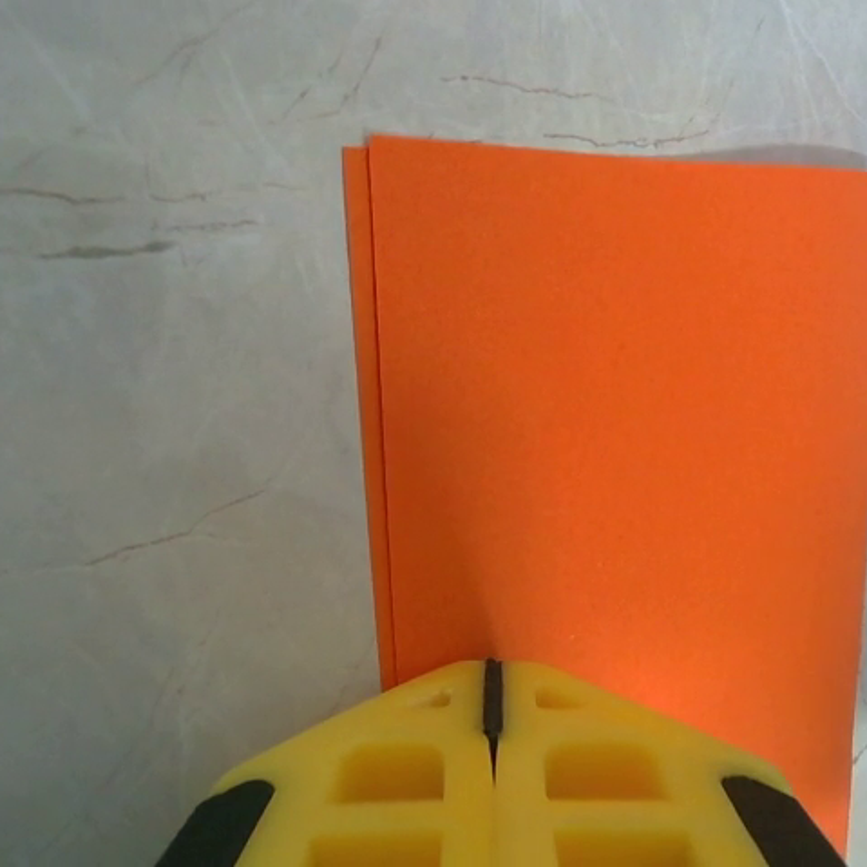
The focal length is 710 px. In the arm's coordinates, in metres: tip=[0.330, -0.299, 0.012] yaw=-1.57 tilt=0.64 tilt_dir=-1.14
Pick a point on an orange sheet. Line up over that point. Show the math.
Orange sheet: at (623, 352)
Where the gripper would land: (483, 697)
Offset right in the picture ≈ 0.022 m
Offset up in the picture ≈ 0.044 m
Picture right, in the arm's axes = (cos(yaw), sin(yaw)) = (cos(-1.57), sin(-1.57)) = (0.001, -1.000)
Picture up, in the arm's axes = (-sin(yaw), cos(yaw)) = (1.000, 0.001)
Move = offset right · picture right + offset up · picture up = 0.022 · (0.001, -1.000) + 0.044 · (1.000, 0.001) = (0.044, -0.022) m
New position = tip + move = (0.330, -0.299) + (0.044, -0.022) = (0.374, -0.321) m
Length of the move = √(0.044² + (-0.022)²) = 0.049 m
Lined up before moving (within 0.02 m)? 0.049 ≥ 0.02, so no
